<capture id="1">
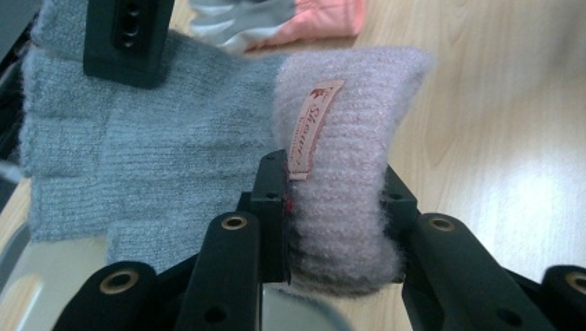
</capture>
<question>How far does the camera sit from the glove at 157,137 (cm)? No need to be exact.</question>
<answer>12 centimeters</answer>
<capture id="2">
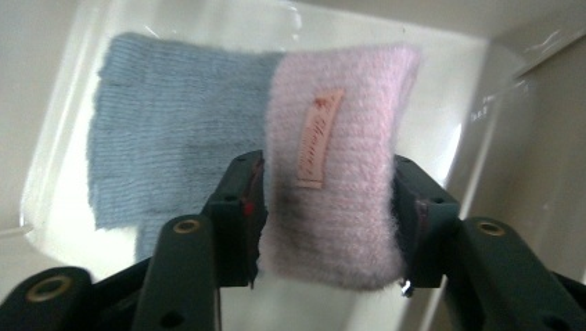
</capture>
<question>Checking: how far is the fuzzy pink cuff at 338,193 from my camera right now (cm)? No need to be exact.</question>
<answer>9 centimeters</answer>
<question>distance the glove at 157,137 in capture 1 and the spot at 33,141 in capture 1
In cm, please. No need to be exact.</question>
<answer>6 centimeters</answer>
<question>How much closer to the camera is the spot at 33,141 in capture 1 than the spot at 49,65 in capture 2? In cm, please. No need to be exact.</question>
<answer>4 centimeters</answer>
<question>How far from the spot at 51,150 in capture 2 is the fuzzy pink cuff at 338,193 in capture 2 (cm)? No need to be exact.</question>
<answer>18 centimeters</answer>
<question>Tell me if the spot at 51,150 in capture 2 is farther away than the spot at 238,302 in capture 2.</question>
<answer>Yes</answer>
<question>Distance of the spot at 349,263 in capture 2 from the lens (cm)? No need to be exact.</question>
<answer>9 centimeters</answer>
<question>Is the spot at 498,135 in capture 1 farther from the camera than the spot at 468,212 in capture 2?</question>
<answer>Yes</answer>
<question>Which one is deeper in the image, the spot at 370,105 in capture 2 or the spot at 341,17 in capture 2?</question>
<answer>The spot at 341,17 in capture 2</answer>
